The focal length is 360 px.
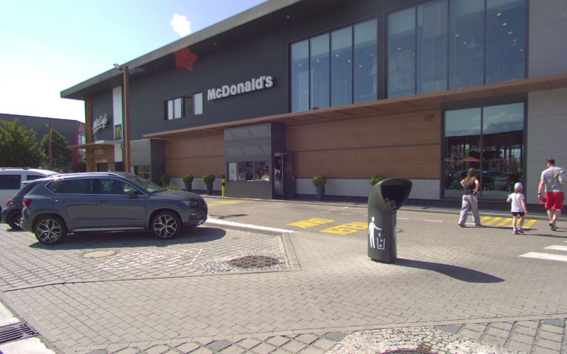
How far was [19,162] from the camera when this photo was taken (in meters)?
34.0

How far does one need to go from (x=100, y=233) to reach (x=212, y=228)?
9.46ft

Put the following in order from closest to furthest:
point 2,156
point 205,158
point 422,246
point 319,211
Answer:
1. point 422,246
2. point 319,211
3. point 205,158
4. point 2,156

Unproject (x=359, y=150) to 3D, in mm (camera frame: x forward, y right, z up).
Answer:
(15930, 3381, 1163)

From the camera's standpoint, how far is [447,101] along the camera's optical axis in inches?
526

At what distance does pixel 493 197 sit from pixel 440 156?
7.53ft

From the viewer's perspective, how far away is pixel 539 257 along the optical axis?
238 inches

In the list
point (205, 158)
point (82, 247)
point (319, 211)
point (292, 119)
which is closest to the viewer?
point (82, 247)

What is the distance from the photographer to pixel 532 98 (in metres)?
11.8

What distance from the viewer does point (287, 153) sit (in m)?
18.6

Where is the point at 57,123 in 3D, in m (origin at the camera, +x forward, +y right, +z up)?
(70.97, -44.59, 10.23)

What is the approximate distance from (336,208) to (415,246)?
26.9ft

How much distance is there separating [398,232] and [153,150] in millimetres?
23165

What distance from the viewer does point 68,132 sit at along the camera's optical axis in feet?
238

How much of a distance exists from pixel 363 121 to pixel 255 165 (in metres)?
6.07

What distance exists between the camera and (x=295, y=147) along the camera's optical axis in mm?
18302

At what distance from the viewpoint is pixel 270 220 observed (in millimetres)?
12055

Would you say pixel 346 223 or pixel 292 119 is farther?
pixel 292 119

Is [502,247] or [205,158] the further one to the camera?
[205,158]

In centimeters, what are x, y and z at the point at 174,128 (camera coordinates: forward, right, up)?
(2548, -771, 333)

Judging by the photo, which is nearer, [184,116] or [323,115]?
[323,115]

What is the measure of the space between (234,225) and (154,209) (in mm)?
2768

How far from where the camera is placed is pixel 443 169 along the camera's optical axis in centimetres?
1369
